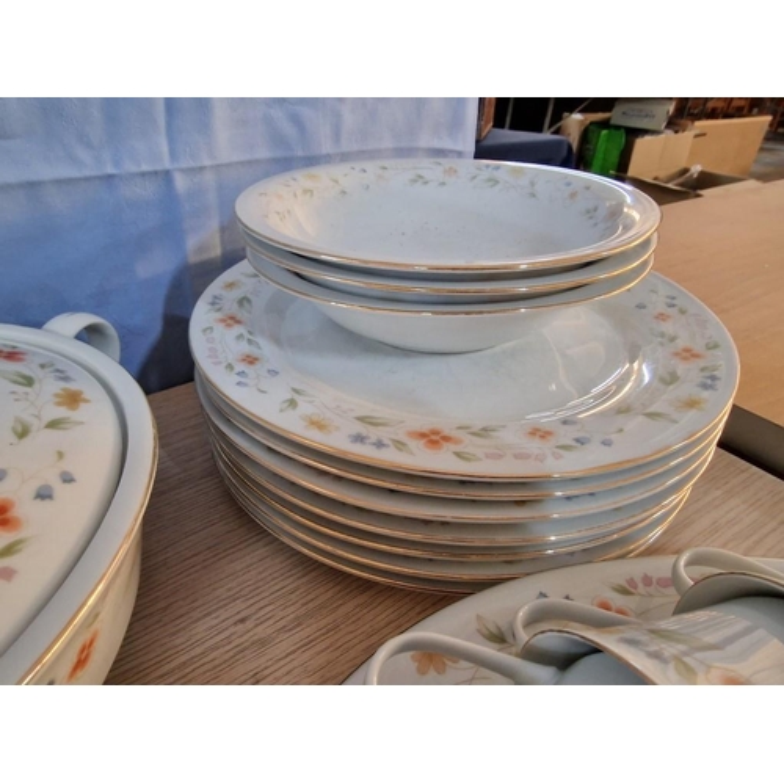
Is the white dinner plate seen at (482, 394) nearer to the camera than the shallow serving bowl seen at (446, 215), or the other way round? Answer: the white dinner plate
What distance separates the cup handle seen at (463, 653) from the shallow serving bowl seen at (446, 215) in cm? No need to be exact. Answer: 26 centimeters
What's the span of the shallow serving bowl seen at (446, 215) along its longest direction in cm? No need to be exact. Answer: 22 centimeters
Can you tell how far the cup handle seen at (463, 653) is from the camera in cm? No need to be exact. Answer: 27 centimeters
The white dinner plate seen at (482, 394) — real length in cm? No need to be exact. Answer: 22 centimeters
